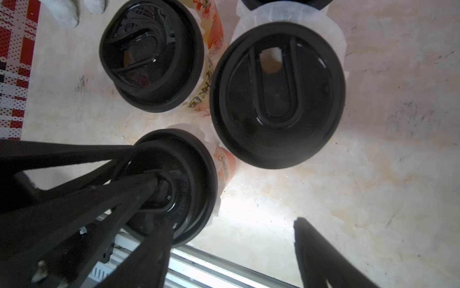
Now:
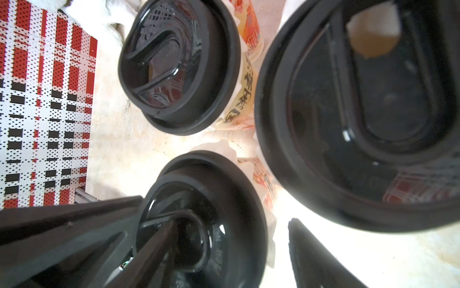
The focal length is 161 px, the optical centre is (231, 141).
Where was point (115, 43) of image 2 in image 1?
[67, 13]
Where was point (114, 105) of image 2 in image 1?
[62, 82]
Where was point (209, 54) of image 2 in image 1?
[180, 53]
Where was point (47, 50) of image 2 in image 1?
out of view
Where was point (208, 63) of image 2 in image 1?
[179, 59]
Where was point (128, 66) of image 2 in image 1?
[107, 49]
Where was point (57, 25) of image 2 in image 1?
out of view
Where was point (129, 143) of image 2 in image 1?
[82, 125]
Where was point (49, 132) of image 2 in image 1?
out of view
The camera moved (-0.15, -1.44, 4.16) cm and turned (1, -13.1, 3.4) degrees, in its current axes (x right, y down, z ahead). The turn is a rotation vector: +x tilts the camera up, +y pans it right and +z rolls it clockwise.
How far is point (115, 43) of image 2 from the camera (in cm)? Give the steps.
Same point in image 1: (67, 13)
Lens distortion: small, but non-square pixels can throw off triangulation
Depth by eye ≈ 41.7 cm
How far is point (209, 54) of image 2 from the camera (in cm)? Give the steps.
Same point in image 1: (180, 53)
Lens distortion: small, but non-square pixels can throw off triangulation
Depth by eye ≈ 8.7 cm
